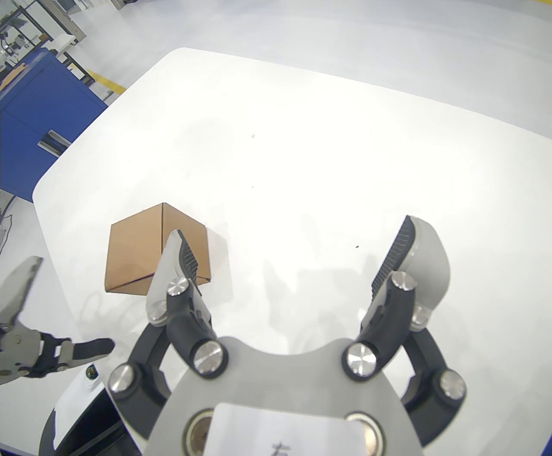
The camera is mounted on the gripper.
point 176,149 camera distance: 40 cm.
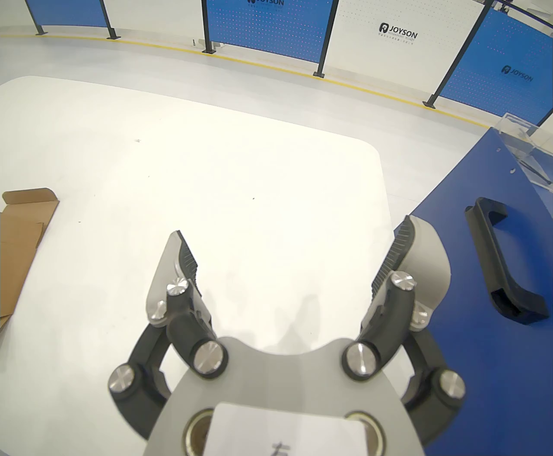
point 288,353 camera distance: 21 cm.
